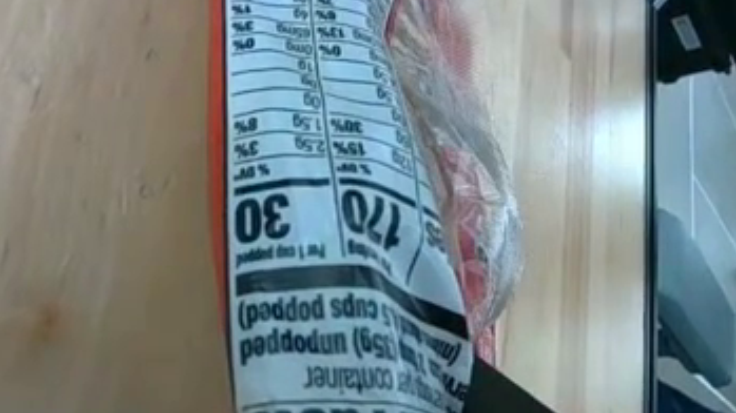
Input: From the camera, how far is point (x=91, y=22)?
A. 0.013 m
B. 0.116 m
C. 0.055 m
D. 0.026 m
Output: B.
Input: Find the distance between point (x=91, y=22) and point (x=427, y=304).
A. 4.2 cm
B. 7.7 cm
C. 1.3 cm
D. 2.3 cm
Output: B.
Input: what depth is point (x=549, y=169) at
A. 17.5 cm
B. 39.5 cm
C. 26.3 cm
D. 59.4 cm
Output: C.
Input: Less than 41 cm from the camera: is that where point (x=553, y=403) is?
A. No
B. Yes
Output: B.
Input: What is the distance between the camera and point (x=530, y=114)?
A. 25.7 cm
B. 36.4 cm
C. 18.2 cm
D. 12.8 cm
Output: A.
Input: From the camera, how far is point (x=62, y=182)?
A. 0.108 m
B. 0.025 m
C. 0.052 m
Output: A.
